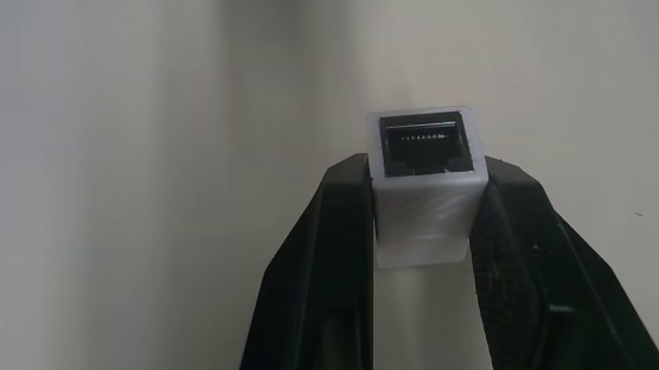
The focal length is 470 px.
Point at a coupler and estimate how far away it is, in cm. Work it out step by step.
Pixel: (424, 178)
Opposite edges: (373, 190), (487, 182)
Size in the image = √((487 - 373)² + (190 - 182)²) = 114 px
Real size ≈ 2.0 cm
Distance = focal length × real size / size in the image = 470 × 2.0 / 114 = 8.2 cm
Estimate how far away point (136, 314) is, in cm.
10.8
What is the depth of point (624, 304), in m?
0.062
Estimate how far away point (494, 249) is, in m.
0.076
